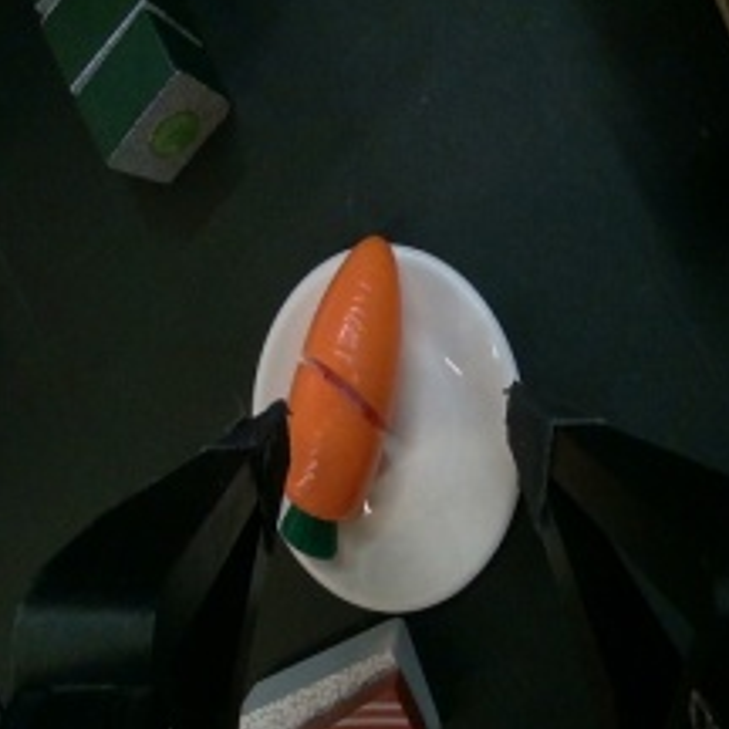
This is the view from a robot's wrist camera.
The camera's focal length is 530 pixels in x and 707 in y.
1. what is distance of the white plate @ (447, 467) to the camera
I need it in inches.
8 inches
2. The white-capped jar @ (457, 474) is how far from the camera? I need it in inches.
I can't see the white-capped jar here.
3. Point to a plastic carrot.
(342, 383)
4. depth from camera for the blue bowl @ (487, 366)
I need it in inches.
I don't see the blue bowl anywhere in the frame.
